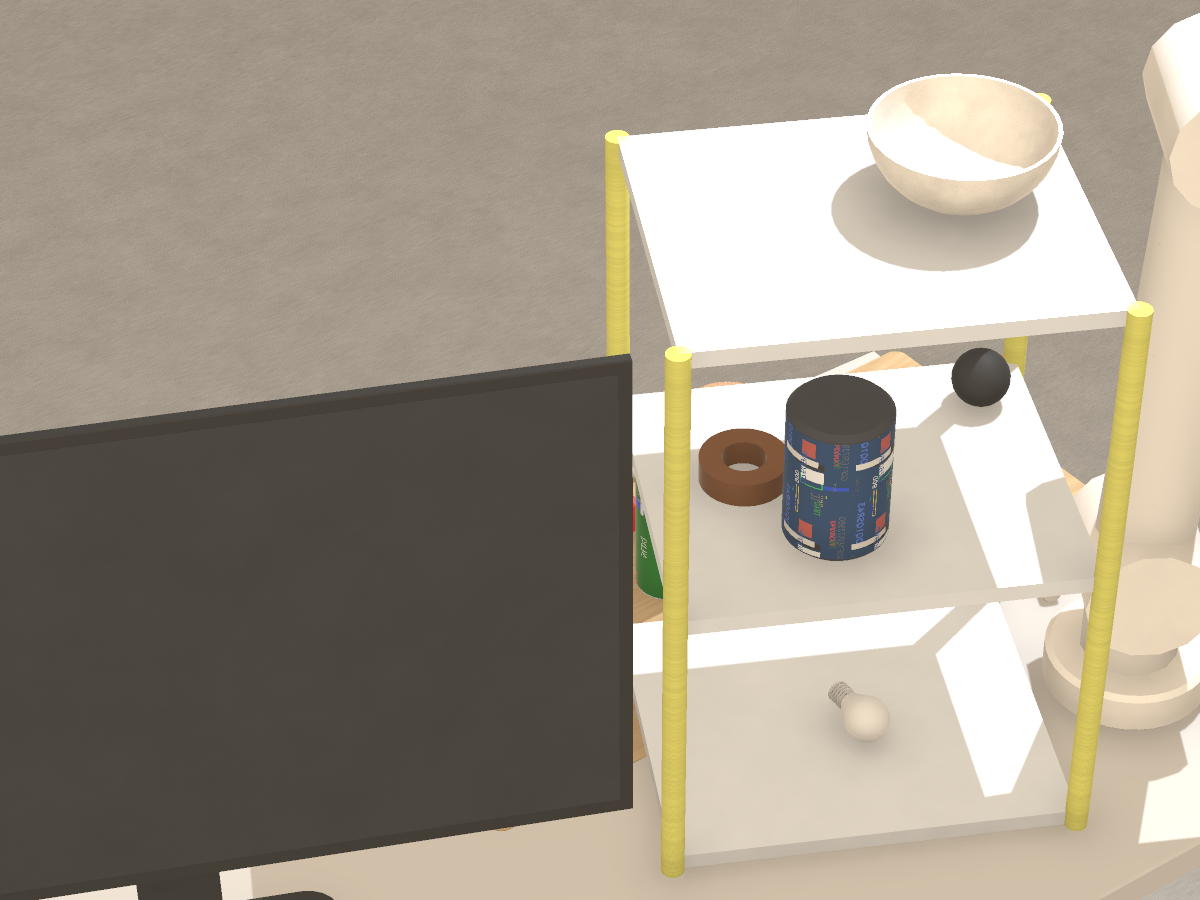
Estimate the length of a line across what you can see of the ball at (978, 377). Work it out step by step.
True span ≈ 4.2 cm
Opposite edges: (951, 377), (1010, 377)
Apparent span = 1010 - 951 = 59 px
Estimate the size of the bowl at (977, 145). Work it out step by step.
True span ≈ 13.0 cm
Opposite edges: (869, 145), (1060, 145)
Apparent span = 1060 - 869 = 191 px
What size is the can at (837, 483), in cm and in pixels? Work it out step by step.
True span ≈ 12.6 cm
Opposite edges: (834, 560), (842, 375)
Apparent span = √((842 - 834)² + (560 - 375)²) = 185 px
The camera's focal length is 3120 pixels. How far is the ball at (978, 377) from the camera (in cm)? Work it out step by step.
Distance from the camera = focal length · true span / apparent span = 3120 · 4.2 / 59 = 222.1 cm
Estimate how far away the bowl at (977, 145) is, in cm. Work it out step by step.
Distance from the camera = focal length · true span / apparent span = 3120 · 13.0 / 191 = 212.4 cm
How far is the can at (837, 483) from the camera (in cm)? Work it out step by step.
Distance from the camera = focal length · true span / apparent span = 3120 · 12.6 / 185 = 212.5 cm
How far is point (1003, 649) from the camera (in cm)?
239.0
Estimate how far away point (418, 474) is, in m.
1.877
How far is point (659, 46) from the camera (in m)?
4.322
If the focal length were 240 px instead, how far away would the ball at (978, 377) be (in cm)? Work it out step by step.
Distance from the camera = focal length · true span / apparent span = 240 · 4.2 / 59 = 17.1 cm
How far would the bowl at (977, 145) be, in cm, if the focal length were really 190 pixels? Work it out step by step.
Distance from the camera = focal length · true span / apparent span = 190 · 13.0 / 191 = 12.9 cm
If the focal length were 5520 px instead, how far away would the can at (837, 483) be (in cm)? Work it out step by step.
Distance from the camera = focal length · true span / apparent span = 5520 · 12.6 / 185 = 376.0 cm
